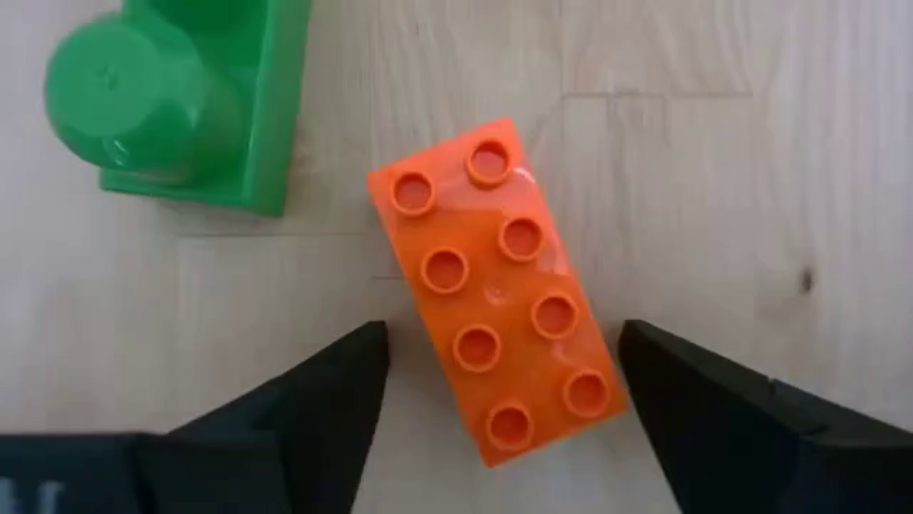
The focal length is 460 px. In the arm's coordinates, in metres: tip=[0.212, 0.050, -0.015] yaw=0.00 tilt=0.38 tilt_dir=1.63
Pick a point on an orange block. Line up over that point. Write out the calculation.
Orange block: at (500, 329)
Where the gripper would land: (504, 339)
Error right in the image ~ -0.003 m
Error up in the image ~ 0.006 m
Image right, in the arm's axes = (cos(yaw), sin(yaw)) = (cos(0.00), sin(0.00)) = (1.000, 0.000)
Image up, in the arm's axes = (-sin(yaw), cos(yaw)) = (0.000, 1.000)
Move = error right * image right + error up * image up = -0.003 * (1.000, 0.000) + 0.006 * (0.000, 1.000) = (-0.003, 0.006) m
New position = tip + move = (0.212, 0.050) + (-0.003, 0.006) = (0.209, 0.056) m
Distance to move = sqrt((-0.003)**2 + 0.006**2) = 0.007 m
Already lined up (within 0.02 m)? 0.007 < 0.02, so yes
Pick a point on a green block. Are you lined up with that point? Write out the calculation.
Green block: at (184, 93)
Where the gripper would land: (504, 339)
Error right in the image ~ -0.056 m
Error up in the image ~ 0.045 m
Image right, in the arm's axes = (cos(yaw), sin(yaw)) = (cos(0.00), sin(0.00)) = (1.000, 0.000)
Image up, in the arm's axes = (-sin(yaw), cos(yaw)) = (0.000, 1.000)
Move = error right * image right + error up * image up = -0.056 * (1.000, 0.000) + 0.045 * (0.000, 1.000) = (-0.056, 0.045) m
New position = tip + move = (0.212, 0.050) + (-0.056, 0.045) = (0.156, 0.095) m
Distance to move = sqrt((-0.056)**2 + 0.045**2) = 0.072 m
Lined up (within 0.02 m)? 0.072 >= 0.02, so no
